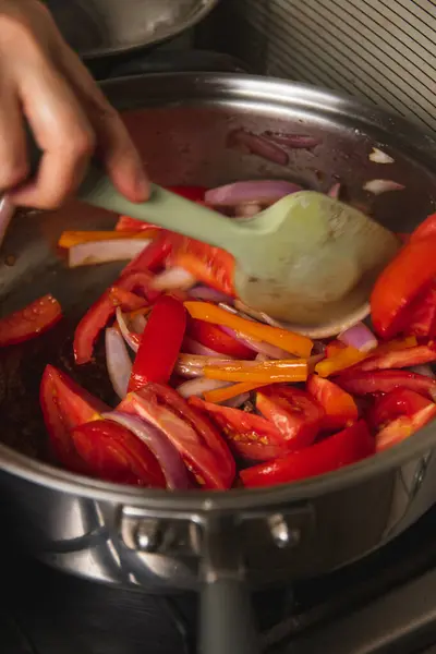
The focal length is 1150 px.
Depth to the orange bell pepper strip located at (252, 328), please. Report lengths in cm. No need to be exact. 64
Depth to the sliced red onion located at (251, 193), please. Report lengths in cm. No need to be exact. 71
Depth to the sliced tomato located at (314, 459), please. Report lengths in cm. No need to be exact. 55
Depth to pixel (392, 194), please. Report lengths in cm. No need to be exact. 68
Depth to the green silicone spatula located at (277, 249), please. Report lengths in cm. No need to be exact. 60
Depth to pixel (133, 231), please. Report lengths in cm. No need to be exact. 73
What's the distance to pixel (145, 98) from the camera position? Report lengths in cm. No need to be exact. 69
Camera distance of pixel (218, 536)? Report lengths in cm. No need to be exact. 47
